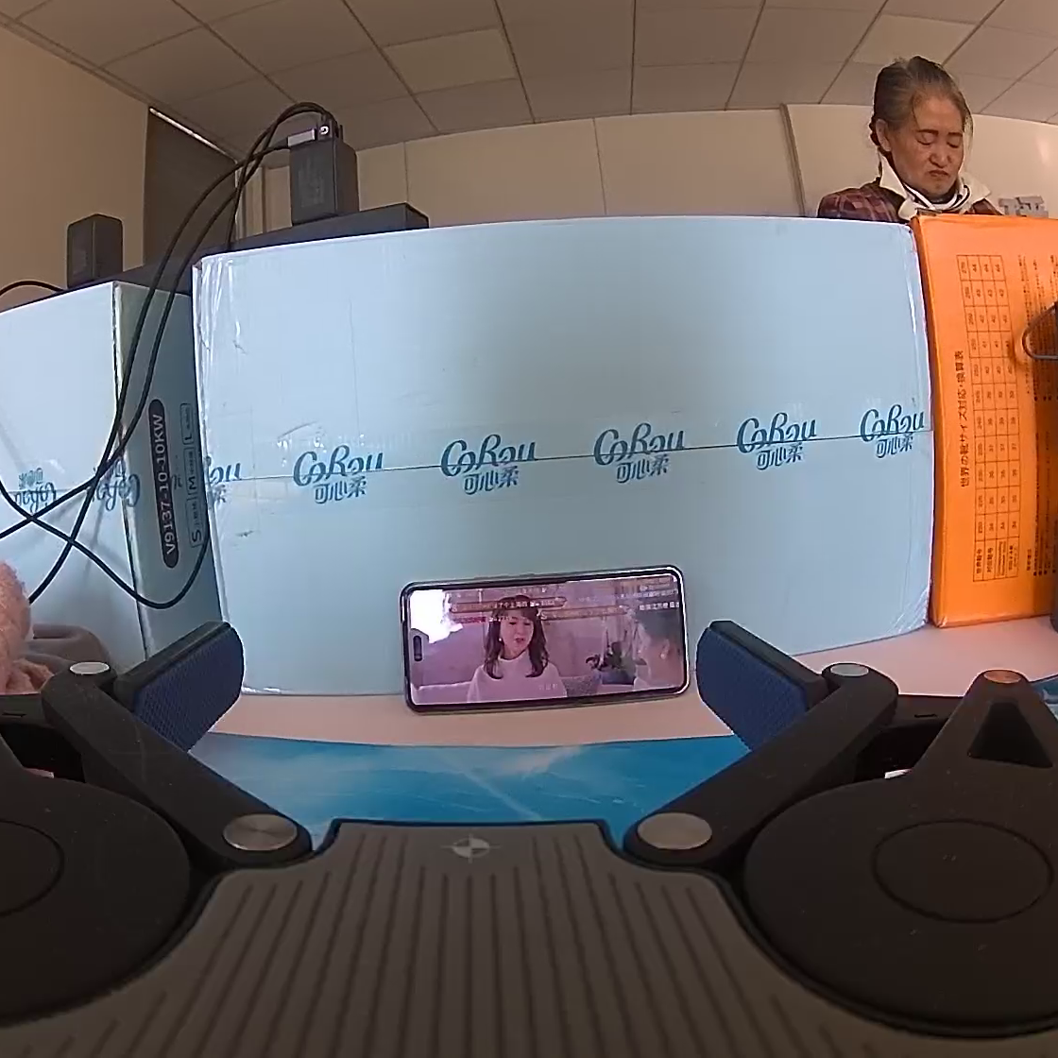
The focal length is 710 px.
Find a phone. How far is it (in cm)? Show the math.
Location: (591, 638)
Endpoints: (403, 650), (685, 630)
Span in pixels = sqrt((685 - 403)**2 + (650 - 630)**2) = 283 px
Physical span ~ 16.5 cm
Depth = focal length * physical span / span in pixels = 710 * 16.5 / 283 = 41.4 cm
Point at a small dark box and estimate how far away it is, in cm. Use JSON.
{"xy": [324, 168], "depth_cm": 47.7}
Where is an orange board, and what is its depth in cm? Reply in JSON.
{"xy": [990, 271], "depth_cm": 38.4}
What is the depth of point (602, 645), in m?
0.393
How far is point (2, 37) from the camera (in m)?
2.050
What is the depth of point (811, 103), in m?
3.521
